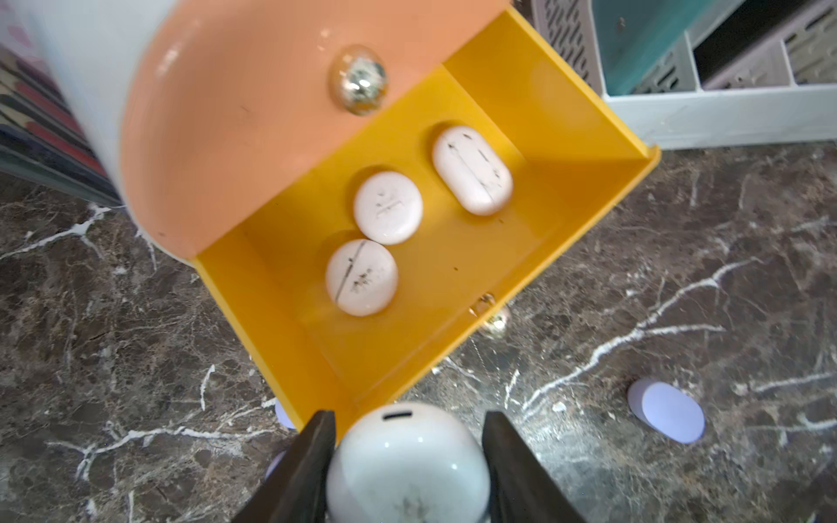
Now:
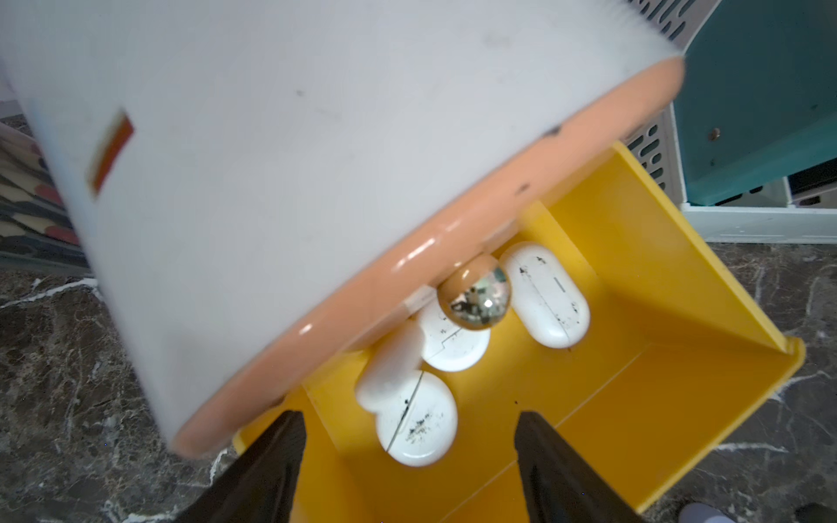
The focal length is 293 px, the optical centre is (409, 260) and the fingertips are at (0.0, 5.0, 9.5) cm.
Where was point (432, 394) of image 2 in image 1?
[373, 254]
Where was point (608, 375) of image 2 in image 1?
[533, 237]
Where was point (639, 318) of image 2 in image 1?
[556, 183]
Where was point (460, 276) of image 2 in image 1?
[341, 60]
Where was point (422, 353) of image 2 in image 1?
[361, 227]
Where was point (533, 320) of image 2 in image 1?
[460, 187]
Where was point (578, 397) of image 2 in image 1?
[507, 257]
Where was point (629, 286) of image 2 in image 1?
[545, 153]
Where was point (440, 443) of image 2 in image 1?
[382, 293]
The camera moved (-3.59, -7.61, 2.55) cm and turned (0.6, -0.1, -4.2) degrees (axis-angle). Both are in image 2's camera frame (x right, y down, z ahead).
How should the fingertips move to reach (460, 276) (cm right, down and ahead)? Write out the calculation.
Same point in image 1: (341, 60)
Lens distortion: small
Corrected for the turn = (341, 60) rotated by (-0.6, 0.1, 4.2) degrees = (357, 60)
Shift in y = 60 − 276 = -216 px
Pixels from centre = 60 − 260 = -200 px
Depth = (focal length × move down − pixels from centre × move ahead) ÷ shift = (293 × (-7.61) − (-200) × 2.55) ÷ (-216) = (-2229.73 − (-510)) ÷ (-216) = -1719.73 ÷ (-216) = 8.0 cm
Right of the camera = (x − centre x) × depth ÷ focal length = (460 − 409) × 8.0 ÷ 293 = 1.4 cm
Down from the camera = (y − centre y) × depth ÷ focal length = (276 − 260) × 8.0 ÷ 293 = 0.4 cm
Offset = (right, down, depth) − fingertips = (1.4, 0.4, 8.0) − (0.0, 5.0, 9.5) = (1.4, -4.6, -1.5) cm
Between the fingers? no
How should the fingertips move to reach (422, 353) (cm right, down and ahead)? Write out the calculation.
Same point in image 1: (361, 227)
Lens distortion: small
Corrected for the turn = (361, 227) rotated by (-0.6, 0.1, 4.2) degrees = (364, 227)
Shift in y = 227 − 353 = -126 px
Pixels from centre = 227 − 260 = -33 px
Depth = (focal length × move down − pixels from centre × move ahead) ÷ shift = (293 × (-7.61) − (-33) × 2.55) ÷ (-126) = (-2229.73 − (-84.15)) ÷ (-126) = -2145.58 ÷ (-126) = 17.0 cm
Right of the camera ≈ 0.7 cm
Down from the camera ≈ 5.1 cm
Offset = (right, down, depth) − fingertips = (0.7, 5.1, 17.0) − (0.0, 5.0, 9.5) = (0.7, 0.1, 7.5) cm
Between the fingers? no
